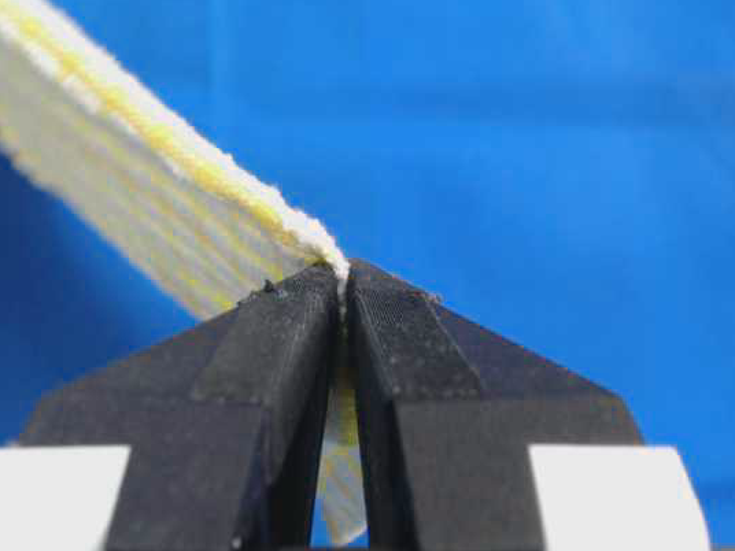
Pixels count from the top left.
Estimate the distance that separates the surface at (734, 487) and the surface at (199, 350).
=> 27.5 cm.
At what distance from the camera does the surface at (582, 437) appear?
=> 8.7 cm.
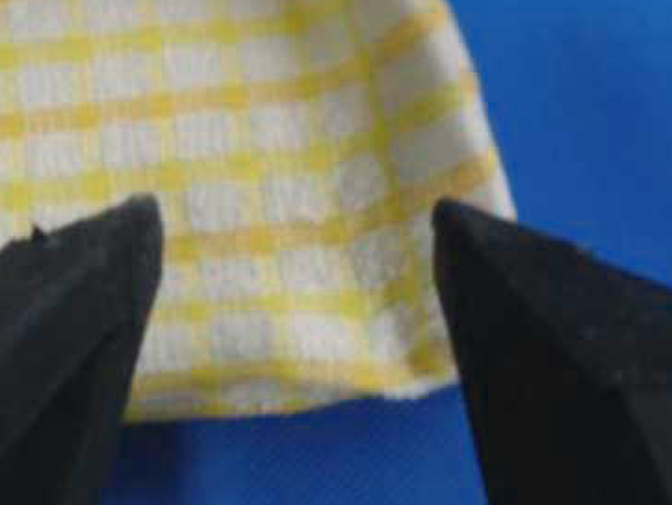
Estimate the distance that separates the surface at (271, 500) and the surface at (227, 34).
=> 8.7 cm.
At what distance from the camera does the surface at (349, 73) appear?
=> 21.8 cm.
